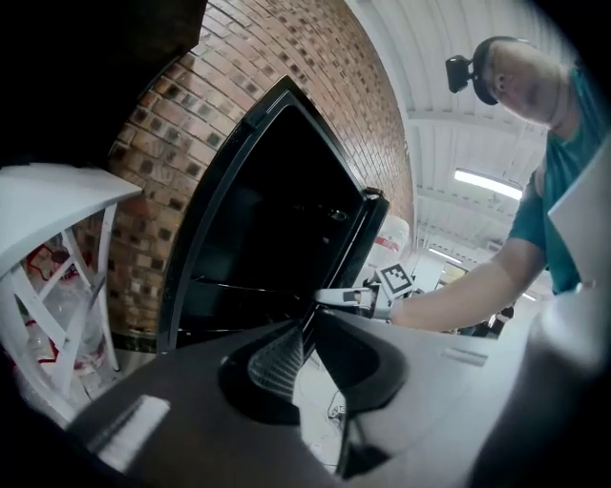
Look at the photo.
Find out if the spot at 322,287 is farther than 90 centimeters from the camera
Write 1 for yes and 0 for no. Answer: 0
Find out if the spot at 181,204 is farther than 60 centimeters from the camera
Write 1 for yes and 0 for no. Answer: 0
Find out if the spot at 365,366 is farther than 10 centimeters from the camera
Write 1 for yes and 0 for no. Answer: 0
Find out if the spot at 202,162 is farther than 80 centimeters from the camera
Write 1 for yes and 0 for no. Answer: 0
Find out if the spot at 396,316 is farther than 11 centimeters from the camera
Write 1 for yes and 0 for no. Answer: 1
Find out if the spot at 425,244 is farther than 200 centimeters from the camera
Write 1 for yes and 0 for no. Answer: 1
